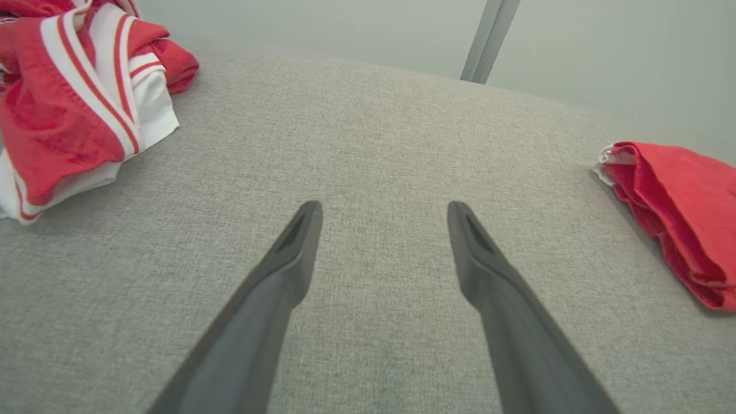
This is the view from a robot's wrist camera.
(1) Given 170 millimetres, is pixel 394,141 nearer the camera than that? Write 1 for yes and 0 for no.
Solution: 0
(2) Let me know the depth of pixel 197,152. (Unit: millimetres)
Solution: about 212 millimetres
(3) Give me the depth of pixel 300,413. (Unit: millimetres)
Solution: about 130 millimetres
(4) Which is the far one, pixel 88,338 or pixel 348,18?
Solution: pixel 348,18
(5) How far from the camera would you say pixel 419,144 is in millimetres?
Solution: about 256 millimetres
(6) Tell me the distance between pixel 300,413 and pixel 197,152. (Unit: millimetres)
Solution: about 171 millimetres
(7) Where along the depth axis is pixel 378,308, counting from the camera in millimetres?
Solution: about 161 millimetres
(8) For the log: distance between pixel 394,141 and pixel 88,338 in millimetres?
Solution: about 217 millimetres
